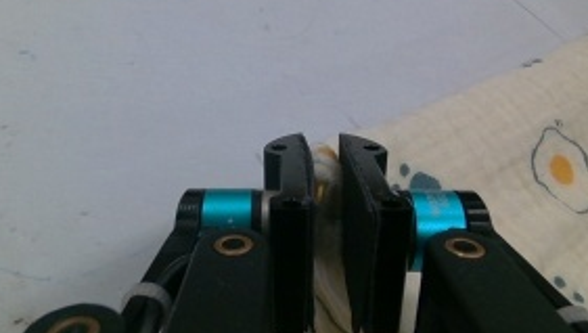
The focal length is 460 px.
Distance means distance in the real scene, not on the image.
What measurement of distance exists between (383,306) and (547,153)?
100 millimetres

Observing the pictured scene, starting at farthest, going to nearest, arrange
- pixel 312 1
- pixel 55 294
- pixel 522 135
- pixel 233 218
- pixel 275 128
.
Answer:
1. pixel 312 1
2. pixel 275 128
3. pixel 522 135
4. pixel 55 294
5. pixel 233 218

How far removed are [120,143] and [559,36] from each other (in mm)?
231

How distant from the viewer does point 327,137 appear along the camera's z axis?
0.565ft

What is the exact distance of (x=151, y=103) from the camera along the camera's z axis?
0.536ft

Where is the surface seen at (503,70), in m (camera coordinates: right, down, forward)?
(0.100, -0.046, 0.219)

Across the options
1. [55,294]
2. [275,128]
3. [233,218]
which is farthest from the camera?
[275,128]

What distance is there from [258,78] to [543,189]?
4.25 inches

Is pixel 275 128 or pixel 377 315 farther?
pixel 275 128

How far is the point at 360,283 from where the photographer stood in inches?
3.33

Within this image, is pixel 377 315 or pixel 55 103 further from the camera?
pixel 55 103

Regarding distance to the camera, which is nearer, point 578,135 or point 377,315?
point 377,315

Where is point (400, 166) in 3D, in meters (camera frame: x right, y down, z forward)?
(0.031, 0.000, 0.136)

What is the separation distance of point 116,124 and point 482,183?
0.120 meters

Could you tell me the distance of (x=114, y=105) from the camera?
16.0 cm

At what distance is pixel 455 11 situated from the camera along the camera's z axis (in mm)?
239

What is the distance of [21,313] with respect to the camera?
0.383ft

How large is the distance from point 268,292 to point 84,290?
0.270 ft

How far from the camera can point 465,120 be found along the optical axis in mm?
145

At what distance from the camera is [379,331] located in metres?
0.083

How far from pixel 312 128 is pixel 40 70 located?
4.05 inches

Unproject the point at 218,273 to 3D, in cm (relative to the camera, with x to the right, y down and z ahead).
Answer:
(-1.0, 1.5, 6.3)

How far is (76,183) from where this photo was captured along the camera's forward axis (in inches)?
5.51
